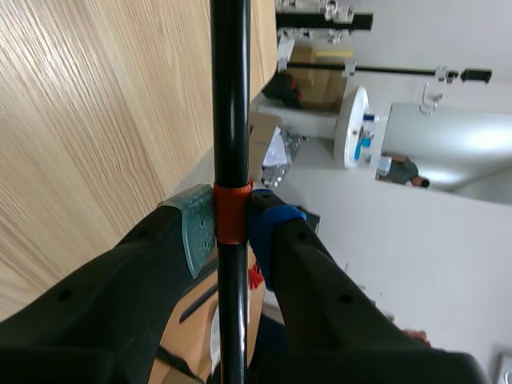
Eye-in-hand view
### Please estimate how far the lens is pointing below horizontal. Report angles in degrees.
roughly 22 deg

